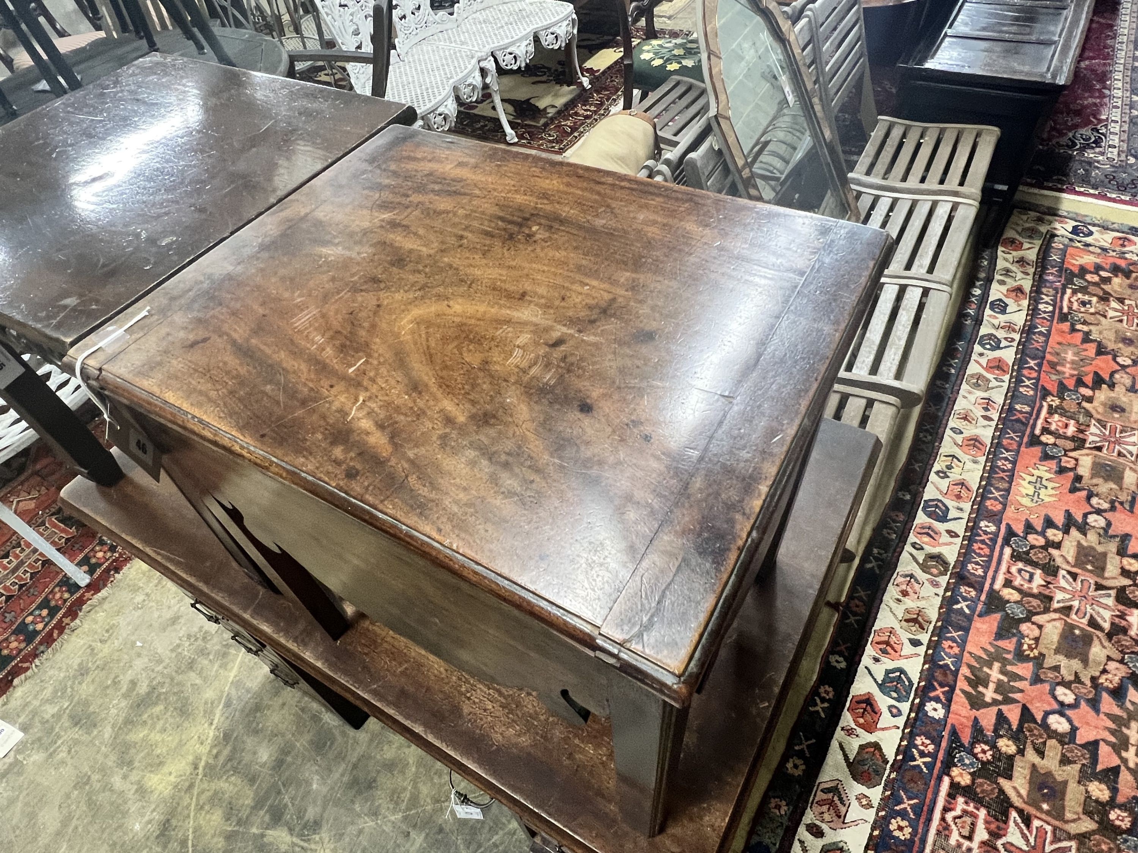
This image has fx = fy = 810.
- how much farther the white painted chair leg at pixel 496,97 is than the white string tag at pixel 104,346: 182 cm
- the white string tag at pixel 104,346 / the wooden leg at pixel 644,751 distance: 58 cm
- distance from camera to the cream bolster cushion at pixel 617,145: 143 cm
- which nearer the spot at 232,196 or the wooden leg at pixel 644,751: the wooden leg at pixel 644,751
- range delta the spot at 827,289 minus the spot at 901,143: -117 cm
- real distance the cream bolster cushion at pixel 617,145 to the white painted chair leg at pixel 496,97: 126 cm
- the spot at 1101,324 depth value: 175 cm
